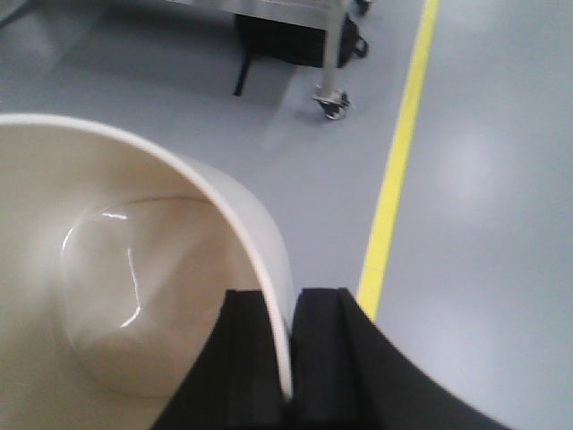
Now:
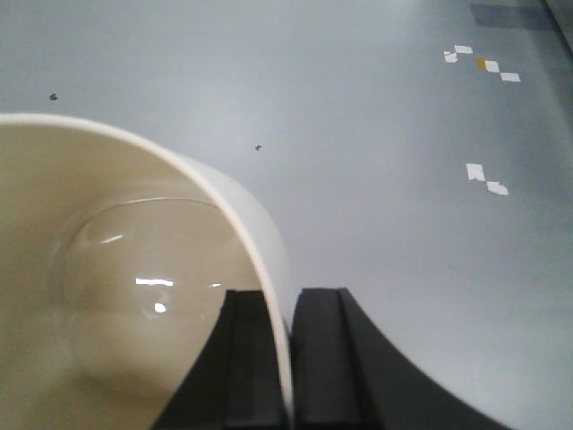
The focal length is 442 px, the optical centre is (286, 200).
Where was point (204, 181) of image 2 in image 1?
moved
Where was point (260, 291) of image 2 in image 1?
on the gripper
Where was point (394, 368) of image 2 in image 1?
on the gripper
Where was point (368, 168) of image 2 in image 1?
[210, 137]
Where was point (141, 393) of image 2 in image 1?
moved
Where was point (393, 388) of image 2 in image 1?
on the gripper
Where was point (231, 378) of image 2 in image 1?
on the gripper
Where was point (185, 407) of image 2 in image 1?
on the gripper
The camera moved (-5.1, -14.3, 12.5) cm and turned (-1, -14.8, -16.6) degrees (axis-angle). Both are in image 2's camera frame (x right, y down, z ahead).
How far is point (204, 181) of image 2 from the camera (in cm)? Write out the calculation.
Match in image 1: it moved, so can't triangulate
Depth ~ 10.0 cm
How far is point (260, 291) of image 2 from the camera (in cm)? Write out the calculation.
Match in image 1: it moves with the camera, so can't triangulate
Depth ~ 10.7 cm
